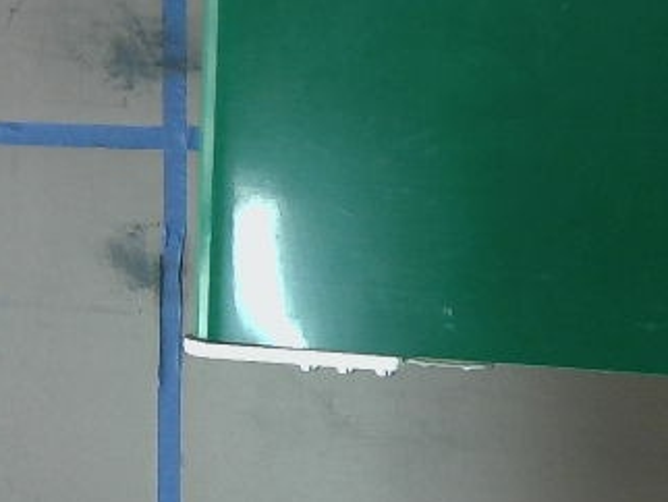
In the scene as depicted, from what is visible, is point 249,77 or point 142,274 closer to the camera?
point 249,77

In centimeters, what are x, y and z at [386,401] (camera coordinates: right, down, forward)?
(2.3, 6.7, 42.4)

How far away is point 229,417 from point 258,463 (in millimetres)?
25

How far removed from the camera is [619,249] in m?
0.333

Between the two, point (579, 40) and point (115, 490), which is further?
point (115, 490)

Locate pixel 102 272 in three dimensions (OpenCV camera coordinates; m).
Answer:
(-0.102, 0.010, 0.435)

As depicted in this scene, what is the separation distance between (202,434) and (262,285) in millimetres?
116

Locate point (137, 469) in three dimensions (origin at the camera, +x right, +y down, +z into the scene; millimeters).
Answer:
(-89, 100, 444)

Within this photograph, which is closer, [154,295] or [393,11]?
[393,11]

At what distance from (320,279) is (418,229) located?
0.040m

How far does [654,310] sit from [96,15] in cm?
26.2

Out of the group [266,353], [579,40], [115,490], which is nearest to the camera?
[579,40]

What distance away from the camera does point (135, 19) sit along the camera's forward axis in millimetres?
420

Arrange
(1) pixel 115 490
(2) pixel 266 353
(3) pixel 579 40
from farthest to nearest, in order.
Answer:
(1) pixel 115 490, (2) pixel 266 353, (3) pixel 579 40

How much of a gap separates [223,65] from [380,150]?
6.3 centimetres

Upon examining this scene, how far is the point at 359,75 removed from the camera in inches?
13.37

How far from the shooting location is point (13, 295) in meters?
0.442

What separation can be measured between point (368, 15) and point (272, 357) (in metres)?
0.127

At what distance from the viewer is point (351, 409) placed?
42.6 cm

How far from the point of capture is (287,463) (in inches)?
17.07

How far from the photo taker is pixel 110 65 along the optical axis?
1.390ft

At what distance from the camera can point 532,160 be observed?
33.5 centimetres

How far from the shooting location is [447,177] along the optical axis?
339 mm
